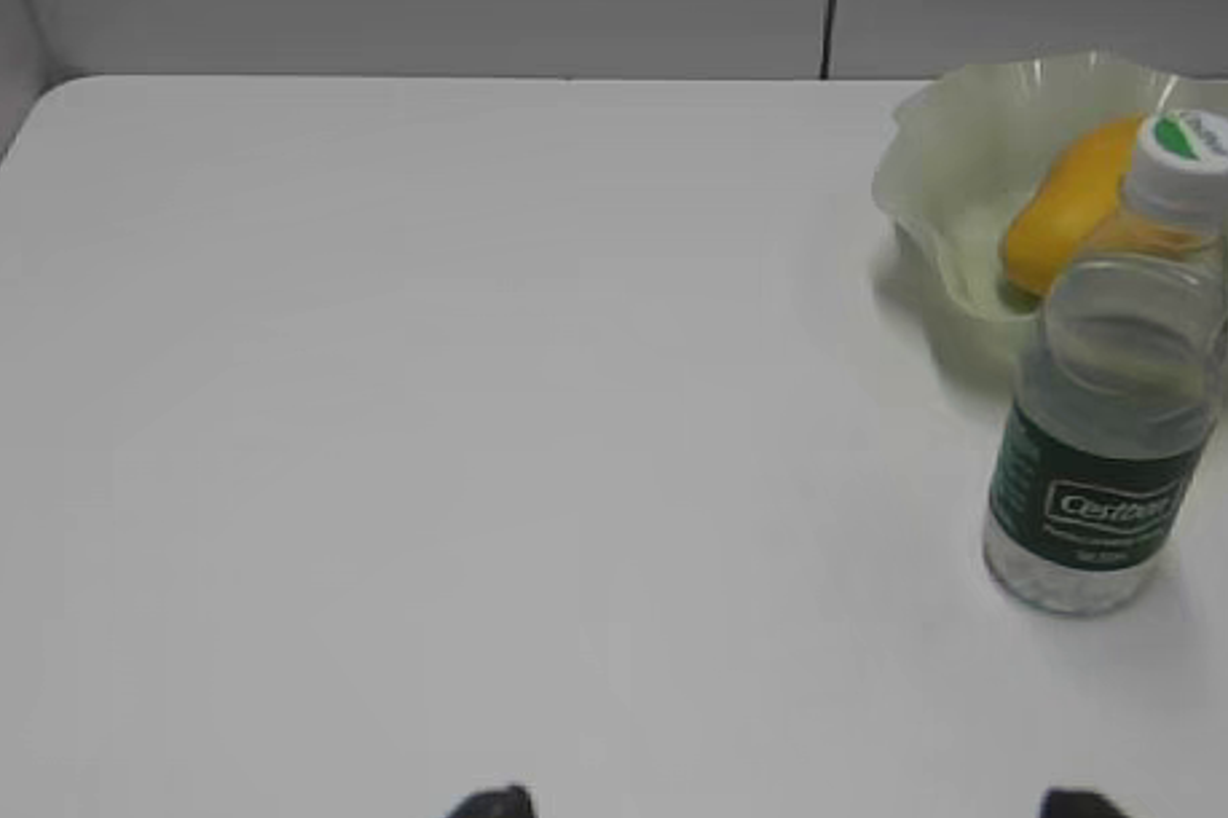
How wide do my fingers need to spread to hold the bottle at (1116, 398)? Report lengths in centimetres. approx. 5.8 cm
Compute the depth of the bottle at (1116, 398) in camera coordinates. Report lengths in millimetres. approx. 388 mm
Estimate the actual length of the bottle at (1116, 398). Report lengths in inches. approx. 6.6 in
